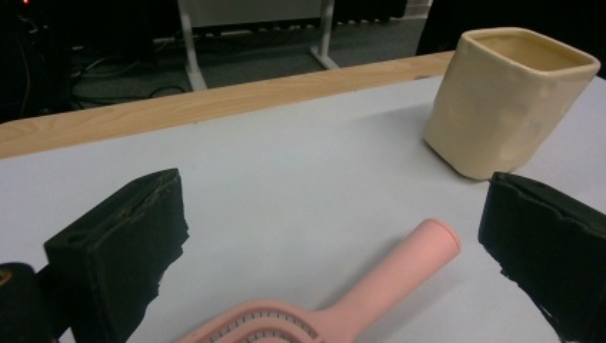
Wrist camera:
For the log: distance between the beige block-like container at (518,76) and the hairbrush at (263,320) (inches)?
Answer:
about 9.2 in
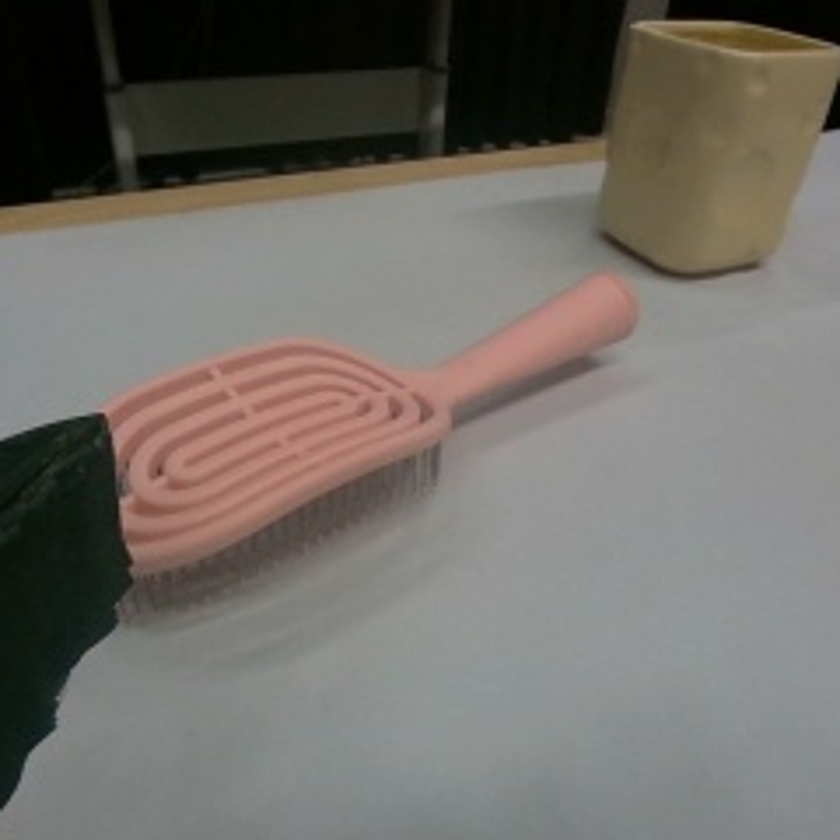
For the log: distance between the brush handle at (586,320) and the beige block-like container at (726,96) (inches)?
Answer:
about 5.6 in
